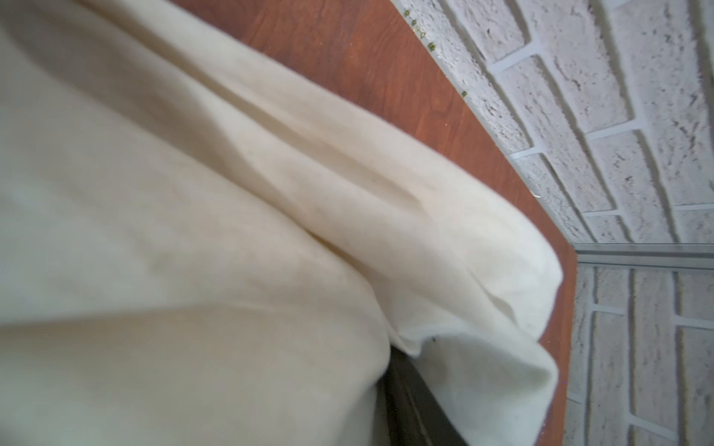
<question>Give the depth of the spot at (407,389) relative to the camera. Report lengths in centimeters. Roughly is fine. Format: JSON</question>
<answer>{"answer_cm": 7}</answer>
<question>How far off is the spot at (460,32) from whoever took this picture (centimeters)? Roughly is fine. Format: JSON</question>
<answer>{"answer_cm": 27}</answer>
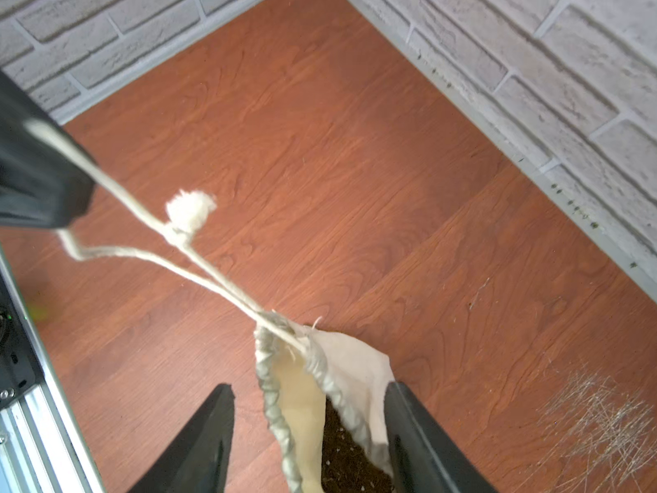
<question>Give the depth of the spot at (537,39) relative to the camera. Report lengths in centimeters. Roughly is fine. Format: JSON</question>
<answer>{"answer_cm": 38}</answer>
<question>How far off is the spot at (277,270) from whoever took this picture (centimeters)? Roughly is fine. Format: JSON</question>
<answer>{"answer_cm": 40}</answer>
